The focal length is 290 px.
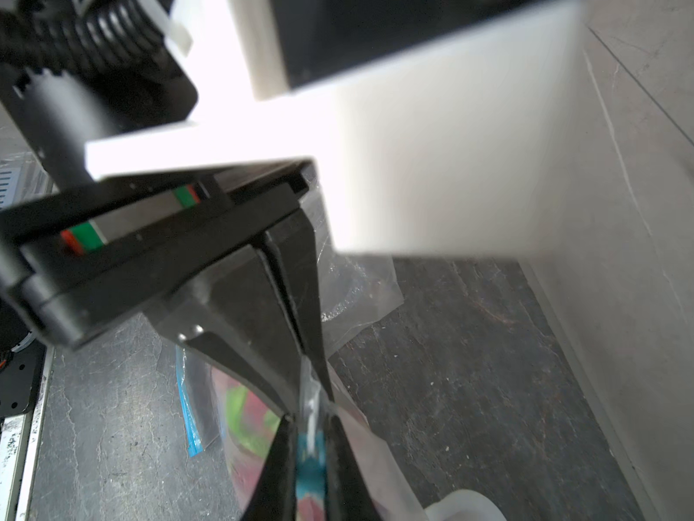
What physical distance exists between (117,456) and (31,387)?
0.429 ft

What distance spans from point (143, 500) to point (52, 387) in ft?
0.558

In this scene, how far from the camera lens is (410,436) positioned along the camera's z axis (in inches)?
15.00

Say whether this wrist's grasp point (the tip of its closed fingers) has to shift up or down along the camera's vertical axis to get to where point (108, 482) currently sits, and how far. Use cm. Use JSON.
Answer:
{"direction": "down", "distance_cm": 17.9}

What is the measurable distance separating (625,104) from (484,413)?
0.404m

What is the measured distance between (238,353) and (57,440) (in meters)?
0.401

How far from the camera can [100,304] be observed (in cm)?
5.6

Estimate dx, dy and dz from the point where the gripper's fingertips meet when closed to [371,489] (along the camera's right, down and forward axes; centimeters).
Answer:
(2.9, 12.1, 14.4)

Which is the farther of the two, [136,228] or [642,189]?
[642,189]

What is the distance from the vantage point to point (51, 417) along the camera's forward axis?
0.304 m

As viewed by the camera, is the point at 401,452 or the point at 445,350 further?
the point at 445,350

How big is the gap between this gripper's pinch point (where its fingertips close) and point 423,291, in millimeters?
394

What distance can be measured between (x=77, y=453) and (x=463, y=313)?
526mm

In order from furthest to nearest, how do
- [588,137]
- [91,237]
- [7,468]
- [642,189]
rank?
[588,137] → [642,189] → [7,468] → [91,237]

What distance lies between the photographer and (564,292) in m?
0.499

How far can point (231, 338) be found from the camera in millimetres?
82

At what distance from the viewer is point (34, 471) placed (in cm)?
28.4

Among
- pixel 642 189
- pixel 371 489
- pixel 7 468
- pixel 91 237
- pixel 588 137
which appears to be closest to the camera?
pixel 91 237

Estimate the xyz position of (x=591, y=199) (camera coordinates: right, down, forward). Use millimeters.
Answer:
(338, -79, 449)

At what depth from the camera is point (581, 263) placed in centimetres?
47.2

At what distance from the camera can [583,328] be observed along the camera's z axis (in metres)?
0.480

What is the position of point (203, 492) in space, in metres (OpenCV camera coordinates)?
(-0.163, 0.243, 0.311)

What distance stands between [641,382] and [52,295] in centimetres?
58.5

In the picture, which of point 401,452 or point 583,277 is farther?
point 583,277

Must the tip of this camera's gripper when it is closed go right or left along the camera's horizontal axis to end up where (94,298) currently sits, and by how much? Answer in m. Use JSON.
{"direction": "left", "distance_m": 0.042}

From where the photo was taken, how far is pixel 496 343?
0.457m

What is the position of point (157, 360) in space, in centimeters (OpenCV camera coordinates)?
(-24.6, 12.0, 35.1)
